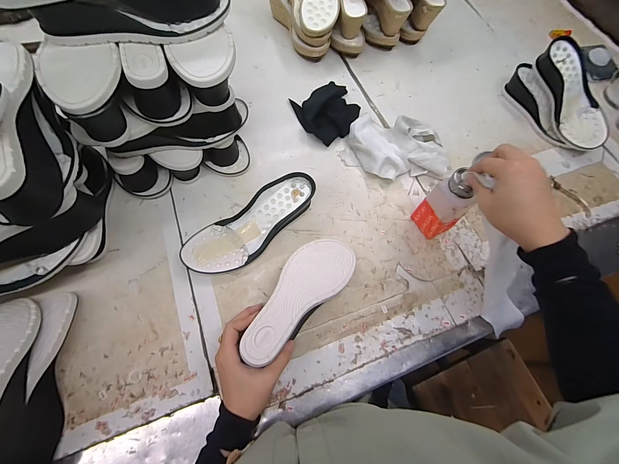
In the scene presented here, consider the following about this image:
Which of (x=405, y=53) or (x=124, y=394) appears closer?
(x=124, y=394)

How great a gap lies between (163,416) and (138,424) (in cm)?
2.9

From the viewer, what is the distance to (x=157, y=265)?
1.440 feet

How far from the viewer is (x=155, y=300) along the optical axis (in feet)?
1.370

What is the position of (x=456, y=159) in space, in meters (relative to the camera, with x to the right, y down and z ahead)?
(0.295, -0.146, 0.557)

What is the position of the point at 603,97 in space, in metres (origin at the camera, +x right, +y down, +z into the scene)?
(0.683, -0.314, 0.646)

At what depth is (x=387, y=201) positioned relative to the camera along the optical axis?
0.509 metres

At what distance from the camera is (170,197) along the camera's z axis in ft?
1.606

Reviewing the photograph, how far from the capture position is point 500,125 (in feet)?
1.954

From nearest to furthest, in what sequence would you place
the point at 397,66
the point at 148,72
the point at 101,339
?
1. the point at 148,72
2. the point at 101,339
3. the point at 397,66

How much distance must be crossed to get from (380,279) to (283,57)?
1.786 feet

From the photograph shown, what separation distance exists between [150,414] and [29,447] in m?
0.114

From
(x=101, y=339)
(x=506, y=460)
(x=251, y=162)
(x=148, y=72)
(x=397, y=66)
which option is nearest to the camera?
(x=506, y=460)

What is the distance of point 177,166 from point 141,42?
166mm

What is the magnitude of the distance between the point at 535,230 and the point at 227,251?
1.314 ft

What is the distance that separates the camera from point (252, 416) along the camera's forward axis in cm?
32.6

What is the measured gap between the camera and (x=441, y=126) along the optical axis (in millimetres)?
596

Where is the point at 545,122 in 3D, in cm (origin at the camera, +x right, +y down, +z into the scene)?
(50.1, -23.3, 59.0)

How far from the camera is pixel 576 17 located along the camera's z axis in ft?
2.500

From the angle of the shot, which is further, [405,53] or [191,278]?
[405,53]

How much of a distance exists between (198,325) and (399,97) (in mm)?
605

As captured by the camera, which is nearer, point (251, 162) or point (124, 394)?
point (124, 394)

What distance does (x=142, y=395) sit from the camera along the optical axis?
0.369m
